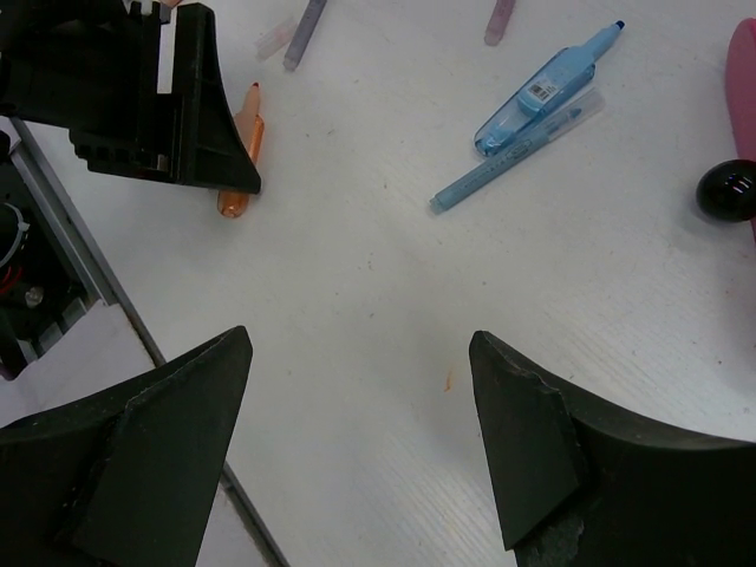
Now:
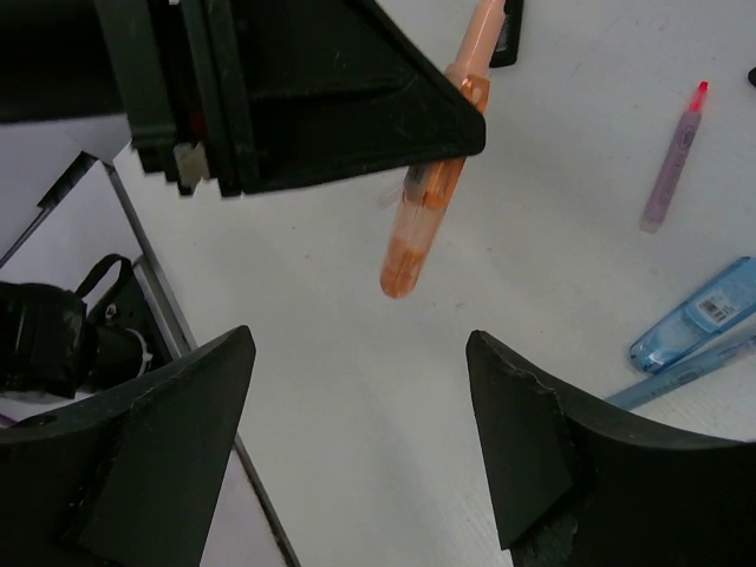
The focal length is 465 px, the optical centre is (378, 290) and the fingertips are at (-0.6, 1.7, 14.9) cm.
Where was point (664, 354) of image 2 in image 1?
[501, 136]
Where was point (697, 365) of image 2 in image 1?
[527, 139]
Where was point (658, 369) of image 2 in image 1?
[496, 150]
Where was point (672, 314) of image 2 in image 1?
[508, 103]
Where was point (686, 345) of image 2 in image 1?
[519, 124]
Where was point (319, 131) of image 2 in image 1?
out of view
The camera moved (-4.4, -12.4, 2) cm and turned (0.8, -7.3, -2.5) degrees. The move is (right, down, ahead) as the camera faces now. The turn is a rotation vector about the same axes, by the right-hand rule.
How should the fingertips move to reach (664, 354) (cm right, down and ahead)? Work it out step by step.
Match in image 1: (501, 136)
Lens distortion: small
Without the rotation = (501, 136) rotated by (-0.8, 7.3, 2.5) degrees = (573, 144)
Disparity in y = 144 - 354 = -210 px
Pixels from centre = 144 - 290 = -146 px
Depth = (focal length * move down - pixels from centre * move ahead) / disparity = (465 * (-12.4) - (-146) * 2) / (-210) = (-5766 - (-292)) / (-210) = -5474 / (-210) = 26.1 cm
Right of the camera ~ 16.3 cm
Down from the camera ~ 3.7 cm
Offset = (right, down, depth) - fingertips = (16.3, 3.7, 26.1) - (-0.6, 1.7, 14.9) = (16.9, 2.0, 11.2) cm
Between the fingers? no
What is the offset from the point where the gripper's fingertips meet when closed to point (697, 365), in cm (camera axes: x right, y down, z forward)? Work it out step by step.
Match in image 1: (527, 139)
Lens distortion: small
Without the rotation = (527, 139) rotated by (-0.8, 7.3, 2.5) degrees = (601, 147)
Disparity in y = 147 - 365 = -218 px
Pixels from centre = 147 - 290 = -143 px
Depth = (focal length * move down - pixels from centre * move ahead) / disparity = (465 * (-12.4) - (-143) * 2) / (-218) = (-5766 - (-286)) / (-218) = -5480 / (-218) = 25.1 cm
Right of the camera ~ 17.5 cm
Down from the camera ~ 4.1 cm
Offset = (right, down, depth) - fingertips = (17.5, 4.1, 25.1) - (-0.6, 1.7, 14.9) = (18.1, 2.4, 10.2) cm
Between the fingers? no
